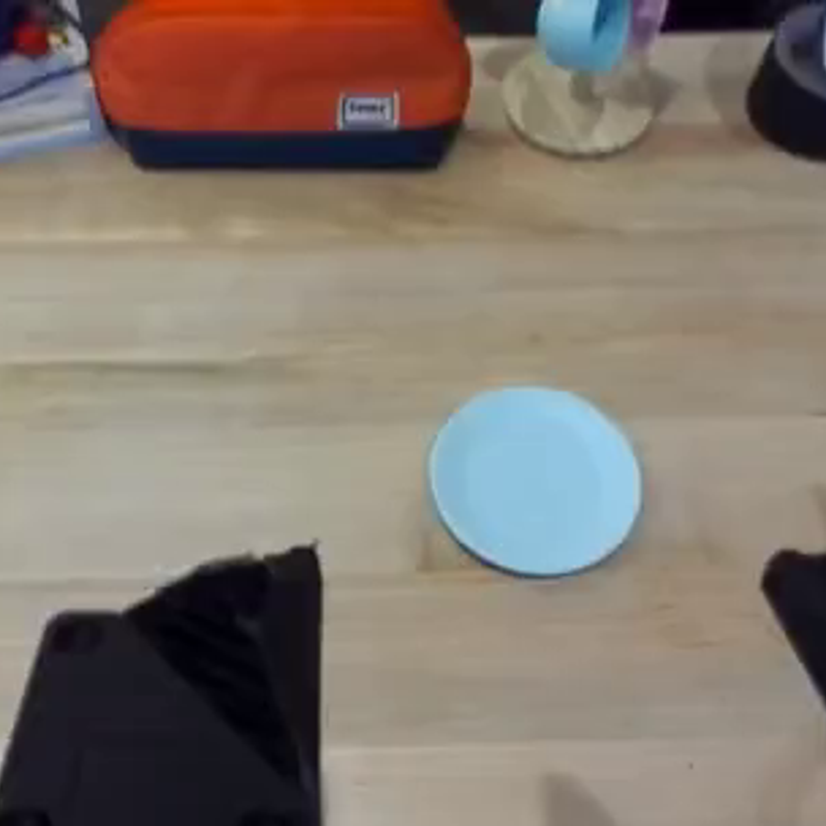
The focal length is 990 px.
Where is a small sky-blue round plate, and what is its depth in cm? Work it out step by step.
Pixel: (531, 465)
Opposite edges: (430, 480), (639, 480)
Size in the image = 639 − 430 = 209 px
Actual size ≈ 11.4 cm
Depth = focal length × actual size ÷ size in the image = 990 × 11.4 ÷ 209 = 54.0 cm
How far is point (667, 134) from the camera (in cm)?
66.0
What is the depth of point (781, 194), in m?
0.64
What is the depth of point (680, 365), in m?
0.58
